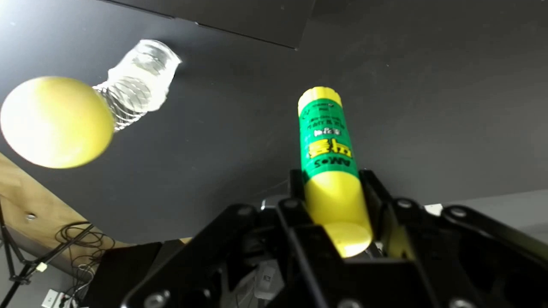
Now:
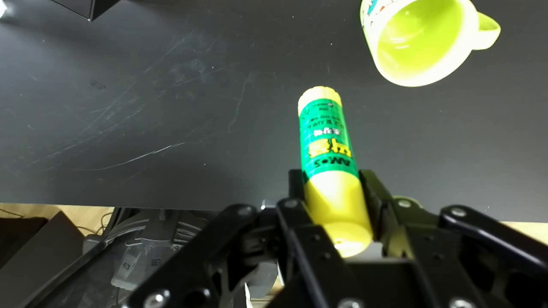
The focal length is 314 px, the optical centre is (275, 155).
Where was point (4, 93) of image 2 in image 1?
[172, 141]
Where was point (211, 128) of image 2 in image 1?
[376, 131]
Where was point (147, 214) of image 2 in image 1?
hidden
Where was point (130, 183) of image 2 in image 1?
hidden
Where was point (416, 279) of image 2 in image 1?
on the gripper
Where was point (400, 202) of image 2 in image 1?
on the gripper
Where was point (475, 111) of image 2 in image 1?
out of view
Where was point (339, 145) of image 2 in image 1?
moved
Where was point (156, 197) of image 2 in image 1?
hidden
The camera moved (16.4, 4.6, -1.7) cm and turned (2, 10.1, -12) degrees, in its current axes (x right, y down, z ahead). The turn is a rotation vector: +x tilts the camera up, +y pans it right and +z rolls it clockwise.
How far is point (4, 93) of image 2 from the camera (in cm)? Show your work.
In image 1: (172, 141)
Lens distortion: small
With the camera's turn undone = (172, 141) rotated by (-2, -10.1, 12) degrees = (112, 122)
Disparity in x = 112 − 4 = 108 px
Pixels from centre = 112 − 275 = -163 px
Depth = (focal length × move right − pixels from centre × move ahead) / disparity = (314 × 16.4 − (-163) × (-1.7)) / 108 = (5149.6 − 277.1) / 108 = 4872.5 / 108 = 45.1 cm
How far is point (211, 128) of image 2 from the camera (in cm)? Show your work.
In image 1: (376, 131)
Lens distortion: small
With the camera's turn undone = (376, 131) rotated by (-2, -10.1, 12) degrees = (319, 158)
Disparity in x = 319 − 211 = 108 px
Pixels from centre = 319 − 275 = 44 px
Depth = (focal length × move right − pixels from centre × move ahead) / disparity = (314 × 16.4 − 44 × (-1.7)) / 108 = (5149.6 − (-74.8)) / 108 = 5224.4 / 108 = 48.4 cm
